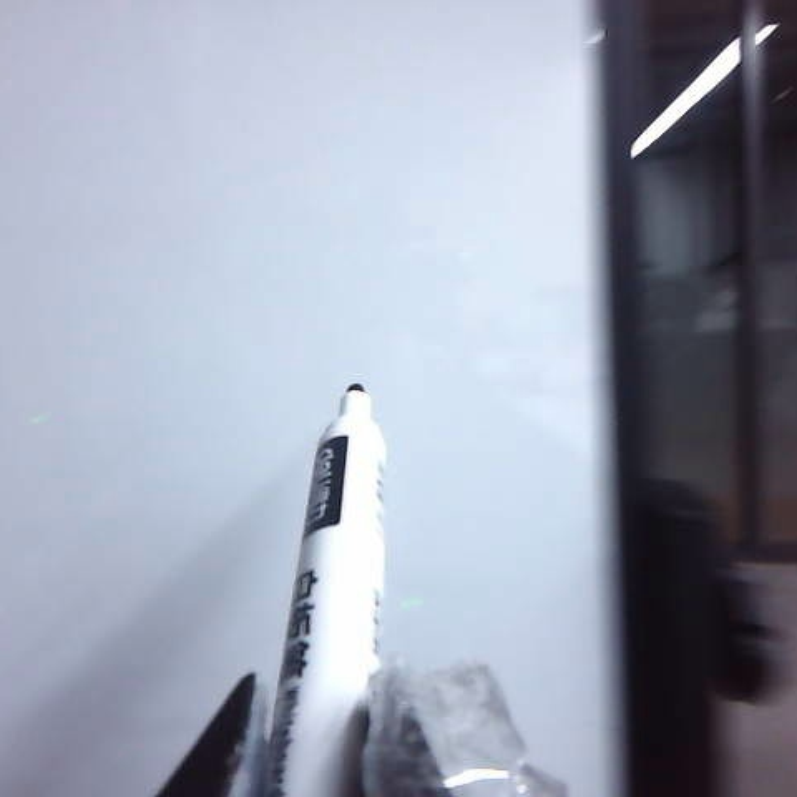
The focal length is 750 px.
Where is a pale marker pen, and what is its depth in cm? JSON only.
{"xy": [329, 643], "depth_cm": 10.9}
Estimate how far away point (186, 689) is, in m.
0.310
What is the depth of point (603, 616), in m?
0.287
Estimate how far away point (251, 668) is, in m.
0.306
